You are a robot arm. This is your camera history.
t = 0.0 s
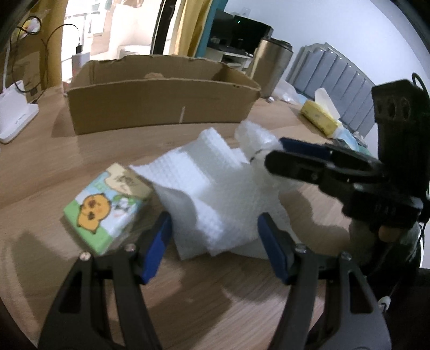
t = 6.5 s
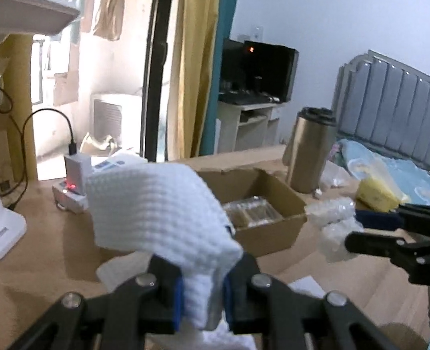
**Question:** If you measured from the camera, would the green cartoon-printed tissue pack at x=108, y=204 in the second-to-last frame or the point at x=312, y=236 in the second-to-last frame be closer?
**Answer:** The green cartoon-printed tissue pack at x=108, y=204 in the second-to-last frame.

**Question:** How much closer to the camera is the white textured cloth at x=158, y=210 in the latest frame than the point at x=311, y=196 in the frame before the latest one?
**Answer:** 97 millimetres.

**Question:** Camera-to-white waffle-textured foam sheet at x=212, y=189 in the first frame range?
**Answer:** Around 127 millimetres.

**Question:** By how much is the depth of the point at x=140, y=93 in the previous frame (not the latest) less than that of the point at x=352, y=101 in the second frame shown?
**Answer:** 1720 millimetres.

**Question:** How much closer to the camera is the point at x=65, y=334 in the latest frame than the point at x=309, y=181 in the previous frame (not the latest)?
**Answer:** 54 millimetres.

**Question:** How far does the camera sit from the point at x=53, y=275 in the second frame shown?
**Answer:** Around 223 millimetres.

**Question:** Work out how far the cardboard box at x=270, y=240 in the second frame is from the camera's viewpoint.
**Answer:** Around 297 millimetres.

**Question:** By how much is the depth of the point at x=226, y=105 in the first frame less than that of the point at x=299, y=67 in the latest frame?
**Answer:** 1740 millimetres.

